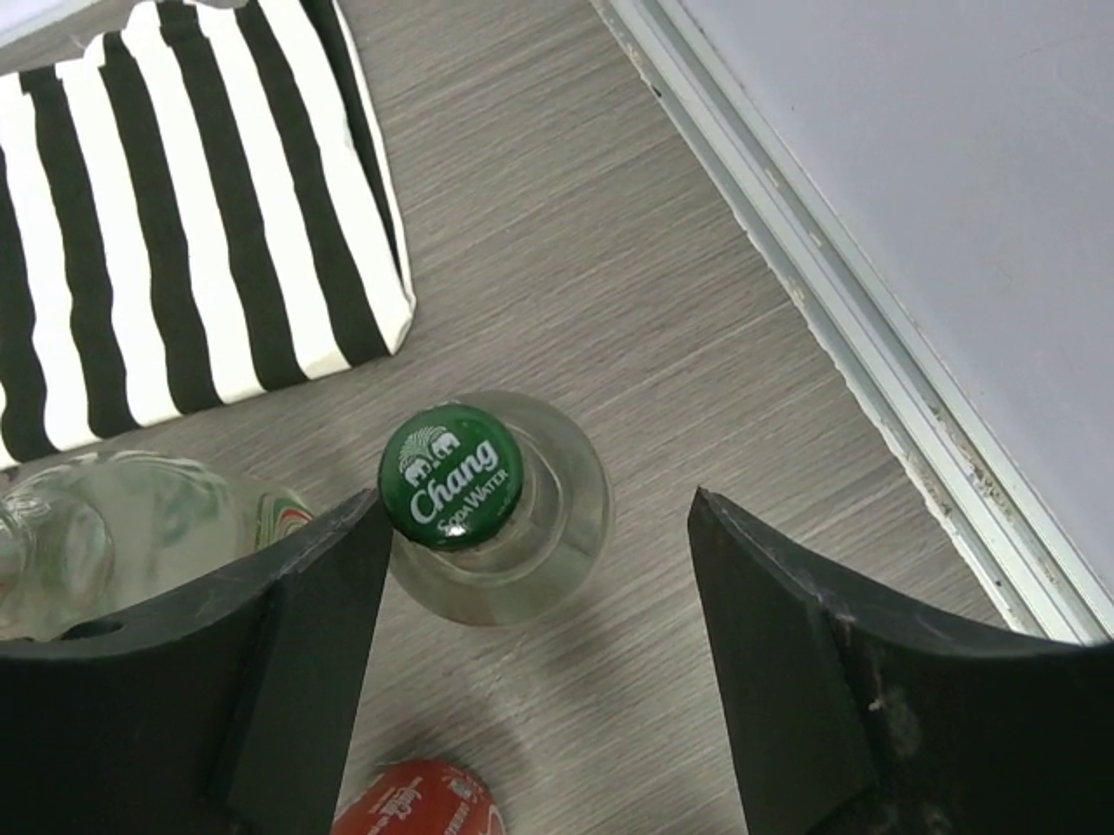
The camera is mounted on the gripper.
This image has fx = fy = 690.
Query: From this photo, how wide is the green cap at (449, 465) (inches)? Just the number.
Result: 1.0
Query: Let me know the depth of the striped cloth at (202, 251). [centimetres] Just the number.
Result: 30.9
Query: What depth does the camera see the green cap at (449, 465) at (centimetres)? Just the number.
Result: 12.1
